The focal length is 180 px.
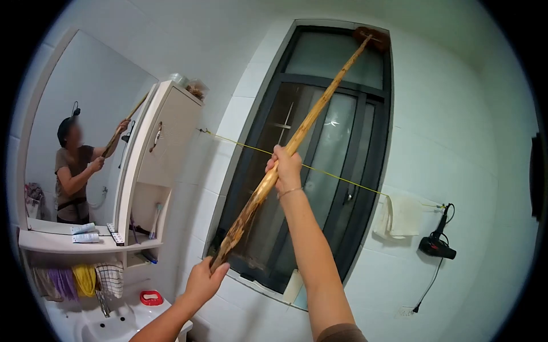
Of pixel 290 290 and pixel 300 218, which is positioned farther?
pixel 290 290

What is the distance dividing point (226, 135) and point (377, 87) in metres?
0.957

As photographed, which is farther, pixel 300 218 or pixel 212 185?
pixel 212 185

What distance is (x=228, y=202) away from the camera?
39.86 inches

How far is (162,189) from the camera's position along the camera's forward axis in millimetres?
656

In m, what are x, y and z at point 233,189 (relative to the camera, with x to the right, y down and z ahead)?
(-0.248, 0.071, 1.012)

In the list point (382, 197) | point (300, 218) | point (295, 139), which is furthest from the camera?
point (382, 197)

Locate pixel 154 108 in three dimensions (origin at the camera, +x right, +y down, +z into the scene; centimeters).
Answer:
(-46.9, -26.6, 51.9)

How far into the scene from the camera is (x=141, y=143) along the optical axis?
1.643 feet

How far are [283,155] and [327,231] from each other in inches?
23.47

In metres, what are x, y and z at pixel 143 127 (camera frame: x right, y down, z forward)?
(-0.514, -0.194, 0.517)

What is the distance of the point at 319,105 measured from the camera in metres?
0.487

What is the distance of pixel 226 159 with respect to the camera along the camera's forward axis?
91.5 centimetres

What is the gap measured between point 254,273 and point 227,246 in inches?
25.55

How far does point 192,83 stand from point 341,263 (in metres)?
1.123

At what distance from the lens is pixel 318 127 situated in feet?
2.963

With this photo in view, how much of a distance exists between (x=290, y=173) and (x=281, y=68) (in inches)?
38.42

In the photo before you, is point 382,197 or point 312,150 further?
point 312,150

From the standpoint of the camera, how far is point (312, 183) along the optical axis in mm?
869

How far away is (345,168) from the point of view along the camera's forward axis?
2.777 ft

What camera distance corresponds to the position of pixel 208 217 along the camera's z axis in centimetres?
89.6

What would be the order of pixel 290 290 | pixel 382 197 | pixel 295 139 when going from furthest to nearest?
pixel 290 290, pixel 382 197, pixel 295 139

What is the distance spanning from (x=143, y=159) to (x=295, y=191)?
0.569m
